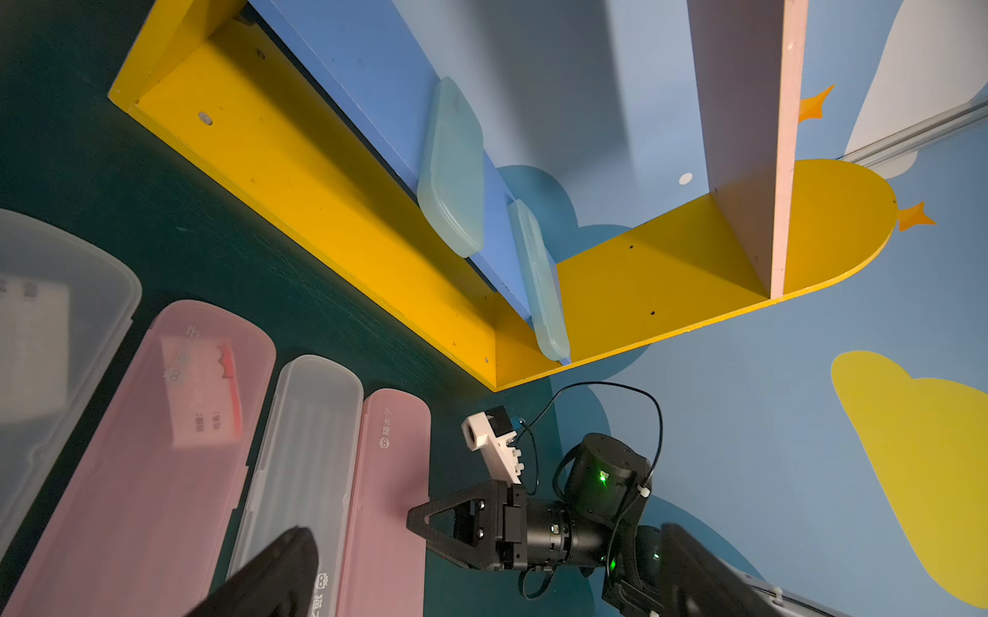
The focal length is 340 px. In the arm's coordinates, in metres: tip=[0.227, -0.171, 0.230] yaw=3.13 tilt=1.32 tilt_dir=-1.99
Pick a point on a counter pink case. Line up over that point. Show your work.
Counter pink case: at (125, 556)
Going straight down, the gripper lands at: (162, 567)
Offset right in the picture ≈ -0.018 m
Offset up in the picture ≈ 0.004 m
Picture right, in the arm's axes = (cos(yaw), sin(yaw)) = (cos(3.13), sin(3.13)) = (-1.000, 0.012)
Picture up, in the arm's axes = (-sin(yaw), cos(yaw)) = (-0.012, -1.000)
Move = offset right × picture right + offset up × picture up = -0.018 × (-1.000, 0.012) + 0.004 × (-0.012, -1.000) = (0.018, -0.004) m
Target = tip + move = (0.227, -0.171) + (0.018, -0.004) = (0.245, -0.175) m
Length of the move = √(0.018² + (-0.004)²) = 0.018 m
Lined up before moving (within 0.02 m)? 0.018 < 0.02, so yes
